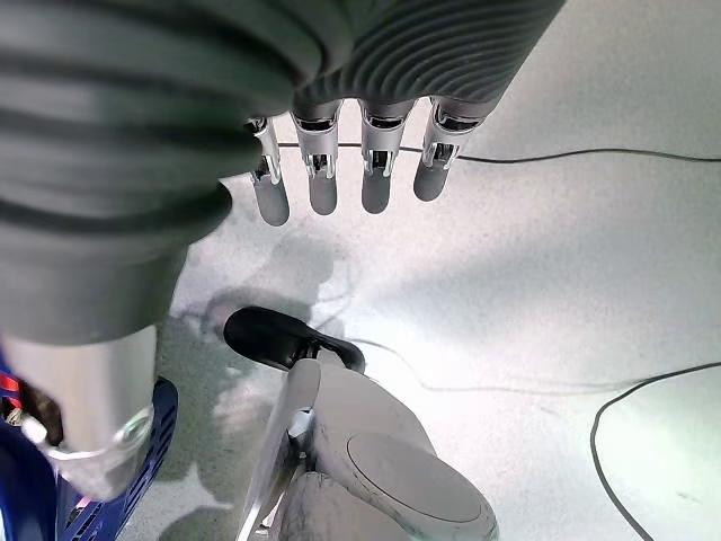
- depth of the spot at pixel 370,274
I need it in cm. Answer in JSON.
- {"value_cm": 53.5}
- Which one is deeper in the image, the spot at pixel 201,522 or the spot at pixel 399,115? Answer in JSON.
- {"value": "spot at pixel 201,522"}
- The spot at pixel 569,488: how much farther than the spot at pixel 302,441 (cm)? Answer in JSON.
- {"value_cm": 36.3}
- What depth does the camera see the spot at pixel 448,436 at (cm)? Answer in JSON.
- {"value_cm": 53.5}
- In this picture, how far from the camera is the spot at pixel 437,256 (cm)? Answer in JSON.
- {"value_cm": 53.7}
